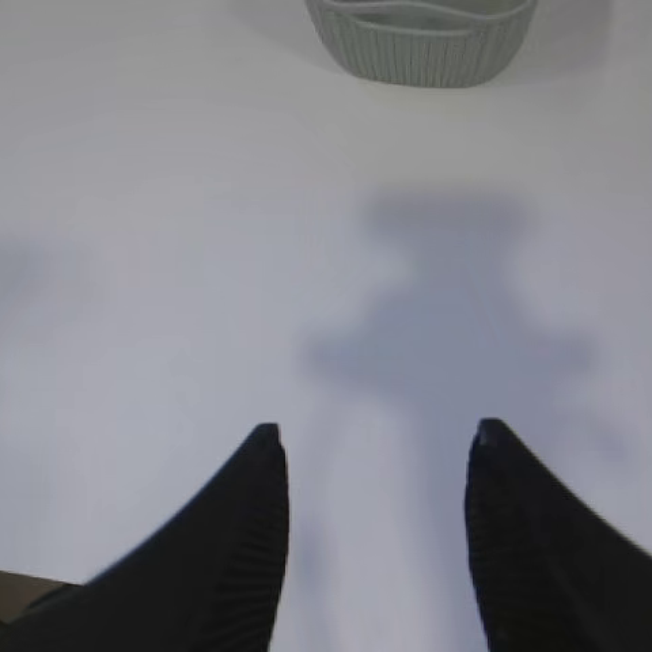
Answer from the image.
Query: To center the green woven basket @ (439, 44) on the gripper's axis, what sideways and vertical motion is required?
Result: 0.047 metres right and 0.046 metres up.
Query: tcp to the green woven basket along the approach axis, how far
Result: About 0.338 metres along the axis.
